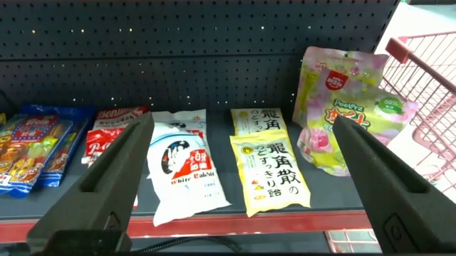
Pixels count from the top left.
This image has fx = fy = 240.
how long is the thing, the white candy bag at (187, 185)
18.6 cm
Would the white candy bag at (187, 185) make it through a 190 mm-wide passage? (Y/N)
Y
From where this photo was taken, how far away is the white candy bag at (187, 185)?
41.8 cm
